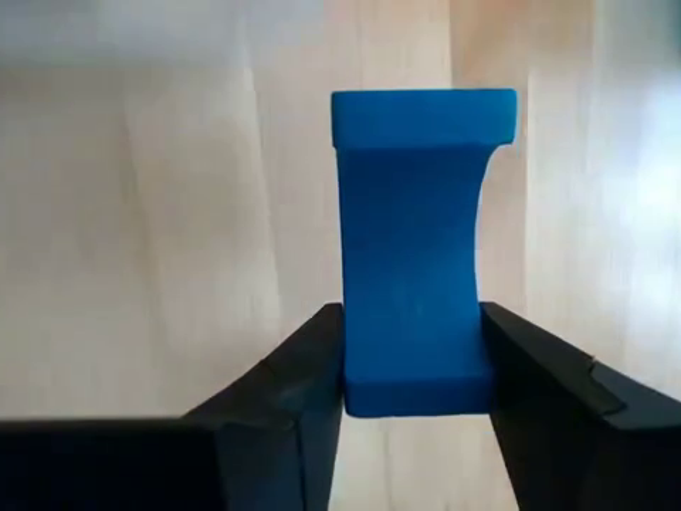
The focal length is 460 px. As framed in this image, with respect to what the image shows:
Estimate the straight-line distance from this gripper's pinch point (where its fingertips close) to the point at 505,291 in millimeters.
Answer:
163

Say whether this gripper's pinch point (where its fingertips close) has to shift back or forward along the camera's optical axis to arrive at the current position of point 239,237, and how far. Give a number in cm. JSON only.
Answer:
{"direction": "forward", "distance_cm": 8.1}

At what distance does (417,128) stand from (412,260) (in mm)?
27

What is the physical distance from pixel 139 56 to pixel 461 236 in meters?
0.136

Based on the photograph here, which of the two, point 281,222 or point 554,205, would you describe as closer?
point 281,222

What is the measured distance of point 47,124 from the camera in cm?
15.7

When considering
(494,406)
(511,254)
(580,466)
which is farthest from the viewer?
(511,254)

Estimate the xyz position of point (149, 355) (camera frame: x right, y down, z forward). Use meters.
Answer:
(-0.075, 0.039, 0.184)

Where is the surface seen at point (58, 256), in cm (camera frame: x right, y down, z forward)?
(-9.8, 0.0, 16.6)

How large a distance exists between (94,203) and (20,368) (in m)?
0.064

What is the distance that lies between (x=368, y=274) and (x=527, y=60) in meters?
0.193

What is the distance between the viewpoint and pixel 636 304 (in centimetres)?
30.2

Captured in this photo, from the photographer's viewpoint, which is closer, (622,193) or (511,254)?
(511,254)

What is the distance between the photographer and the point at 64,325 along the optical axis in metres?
0.171

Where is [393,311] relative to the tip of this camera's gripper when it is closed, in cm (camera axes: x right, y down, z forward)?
(-0.6, -0.8, -1.9)

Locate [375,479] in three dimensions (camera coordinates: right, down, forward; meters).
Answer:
(0.019, 0.119, 0.243)

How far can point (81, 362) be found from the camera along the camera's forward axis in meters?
0.175

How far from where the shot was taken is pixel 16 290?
163 mm

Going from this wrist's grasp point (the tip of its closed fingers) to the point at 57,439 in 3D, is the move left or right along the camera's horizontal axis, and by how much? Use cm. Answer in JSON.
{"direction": "left", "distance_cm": 3.8}

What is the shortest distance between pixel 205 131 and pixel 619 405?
6.34 inches

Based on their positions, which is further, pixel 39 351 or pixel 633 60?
pixel 633 60

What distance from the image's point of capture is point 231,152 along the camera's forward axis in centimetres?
18.1

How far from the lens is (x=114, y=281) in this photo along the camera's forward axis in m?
0.174

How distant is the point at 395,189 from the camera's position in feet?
0.276

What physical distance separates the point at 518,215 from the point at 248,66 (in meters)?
0.156

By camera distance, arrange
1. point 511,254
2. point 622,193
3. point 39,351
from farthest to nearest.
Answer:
point 622,193, point 511,254, point 39,351

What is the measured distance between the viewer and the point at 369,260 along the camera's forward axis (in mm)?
89
